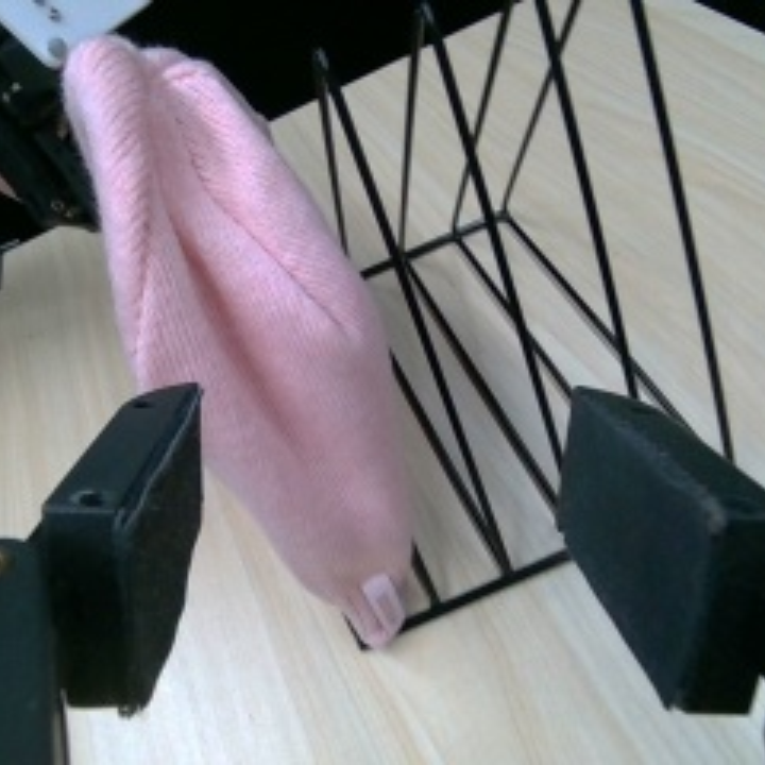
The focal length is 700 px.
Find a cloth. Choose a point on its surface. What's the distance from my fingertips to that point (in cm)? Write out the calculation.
Where the fingertips would meet: pixel (369, 422), depth: about 11.2 cm
Cloth: pixel (243, 301), depth: about 17.7 cm
Forward = object depth - fingertip depth = 17.7 - 11.2 = 6.5 cm
Right of the fingertips: about -2.7 cm
Down from the fingertips: about -2.7 cm
Total distance = sqrt(forward^2 + right^2 + down^2) = sqrt(6.5^2 + (-2.7)^2 + (-2.7)^2) = 7.5 cm
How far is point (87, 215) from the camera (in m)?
0.330
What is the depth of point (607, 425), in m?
0.091
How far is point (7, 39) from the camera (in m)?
0.296
